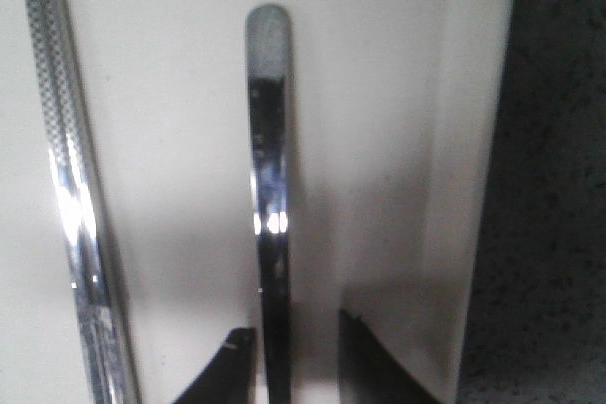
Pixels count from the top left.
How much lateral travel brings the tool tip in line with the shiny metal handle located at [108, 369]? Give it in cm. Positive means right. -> -5.4
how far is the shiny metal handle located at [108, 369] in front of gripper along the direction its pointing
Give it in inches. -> 0.7
